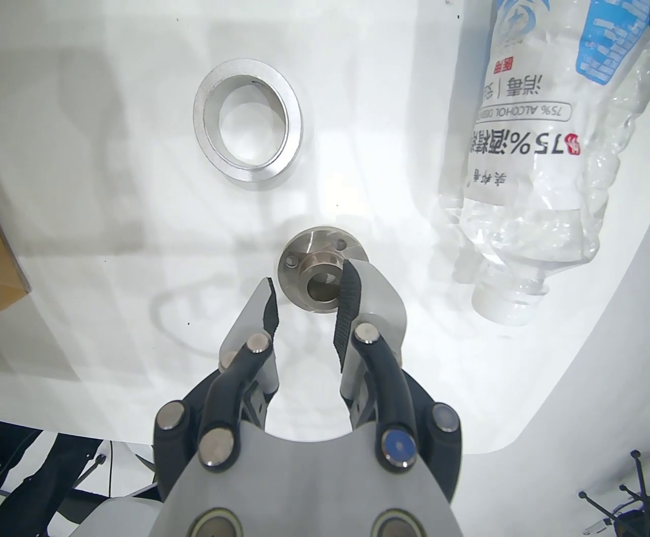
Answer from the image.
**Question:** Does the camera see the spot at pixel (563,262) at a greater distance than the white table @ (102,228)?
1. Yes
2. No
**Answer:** 2. No

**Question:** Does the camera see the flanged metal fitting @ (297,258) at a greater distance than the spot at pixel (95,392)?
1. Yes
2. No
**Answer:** 2. No

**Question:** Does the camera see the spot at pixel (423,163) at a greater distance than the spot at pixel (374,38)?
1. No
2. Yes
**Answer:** 2. Yes

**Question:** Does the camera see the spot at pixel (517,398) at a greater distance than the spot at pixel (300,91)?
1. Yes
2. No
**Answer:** 1. Yes

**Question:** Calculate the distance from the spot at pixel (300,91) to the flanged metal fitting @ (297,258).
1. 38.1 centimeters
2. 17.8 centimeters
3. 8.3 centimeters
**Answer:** 3. 8.3 centimeters

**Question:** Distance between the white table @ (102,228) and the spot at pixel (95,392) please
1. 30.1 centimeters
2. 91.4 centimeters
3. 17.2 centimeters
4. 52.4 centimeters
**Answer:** 3. 17.2 centimeters

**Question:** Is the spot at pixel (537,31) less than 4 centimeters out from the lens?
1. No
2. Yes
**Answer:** 1. No

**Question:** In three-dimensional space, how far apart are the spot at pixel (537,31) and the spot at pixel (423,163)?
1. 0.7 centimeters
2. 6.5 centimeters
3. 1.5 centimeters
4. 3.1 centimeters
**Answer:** 2. 6.5 centimeters

